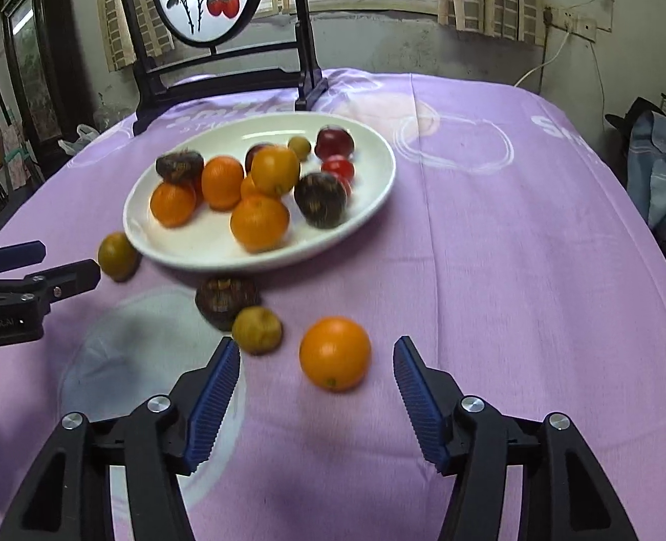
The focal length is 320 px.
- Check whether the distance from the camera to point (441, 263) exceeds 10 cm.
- Yes
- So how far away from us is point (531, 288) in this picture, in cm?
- 19.3 cm
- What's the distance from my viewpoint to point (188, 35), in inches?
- 16.3 in
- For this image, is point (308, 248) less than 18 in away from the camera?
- Yes
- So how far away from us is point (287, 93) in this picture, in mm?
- 489 mm
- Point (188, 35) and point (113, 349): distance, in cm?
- 55.0 cm
